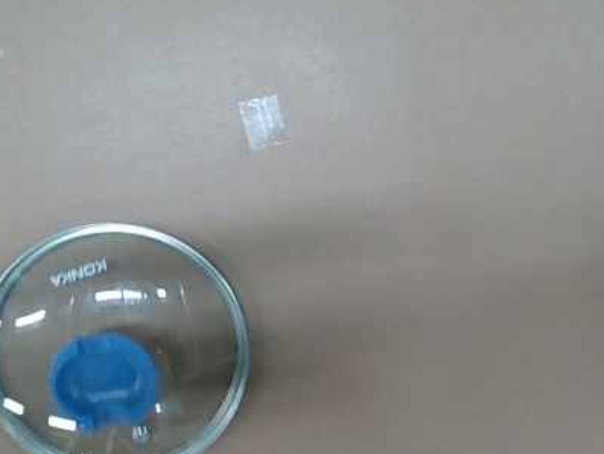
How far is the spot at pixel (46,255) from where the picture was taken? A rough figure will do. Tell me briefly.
Estimated at 35cm.

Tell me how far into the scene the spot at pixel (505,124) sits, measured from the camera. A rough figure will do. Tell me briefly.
Its depth is about 38cm.

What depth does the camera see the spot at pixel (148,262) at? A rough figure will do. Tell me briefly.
36cm.

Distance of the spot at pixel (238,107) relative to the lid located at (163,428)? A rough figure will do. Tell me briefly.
Around 21cm, point to point.

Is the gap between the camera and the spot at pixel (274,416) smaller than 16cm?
Nope.

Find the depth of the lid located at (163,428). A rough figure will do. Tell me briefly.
It's about 36cm away.

